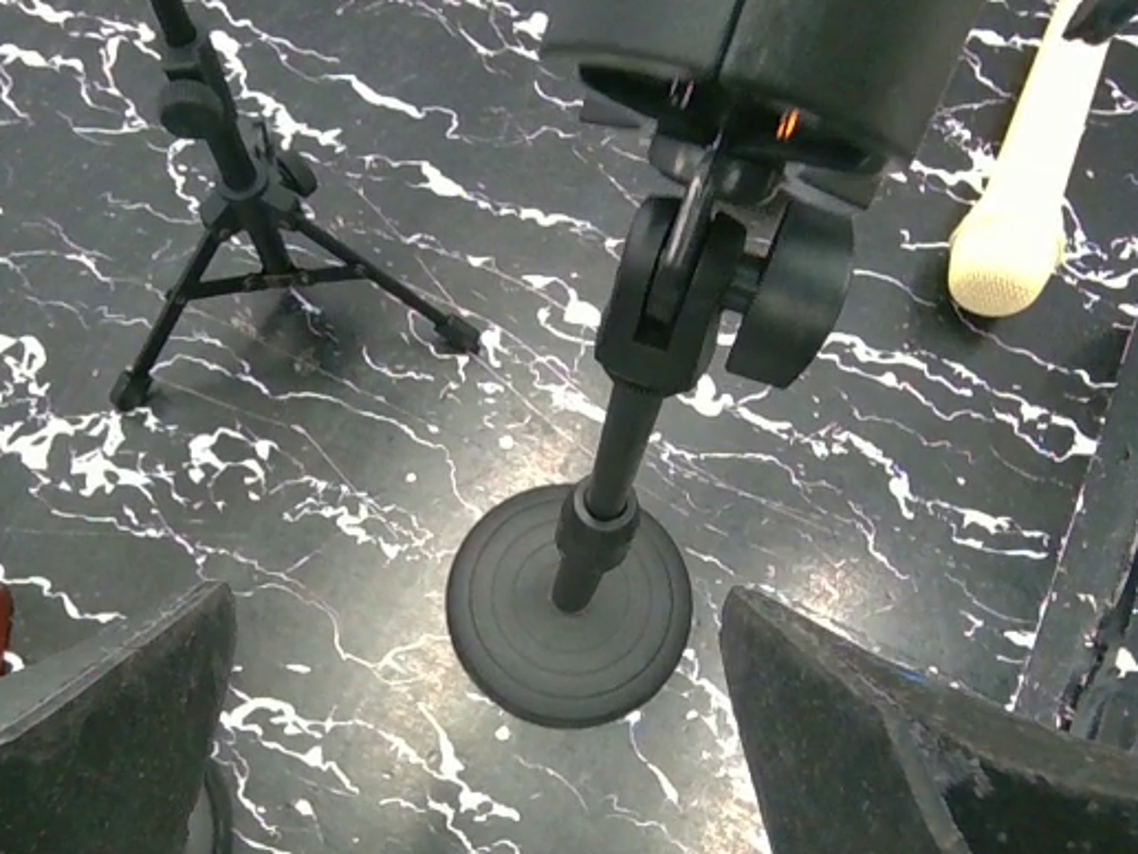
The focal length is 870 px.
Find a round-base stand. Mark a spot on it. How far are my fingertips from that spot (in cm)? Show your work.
Where the fingertips would meet: pixel (477, 607), depth ≈ 14.9 cm
Round-base stand: pixel (560, 670), depth ≈ 38.4 cm
Forward = object depth − fingertip depth = 38.4 − 14.9 = 23.5 cm
Right of the fingertips ≈ 3.4 cm
Down from the fingertips ≈ 5.6 cm
Straight-line distance = √(forward² + right² + down²) = √(23.5² + 3.4² + 5.6²) = 24.4 cm
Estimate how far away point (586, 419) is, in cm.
42.4
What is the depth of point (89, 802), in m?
0.096
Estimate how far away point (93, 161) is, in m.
0.475
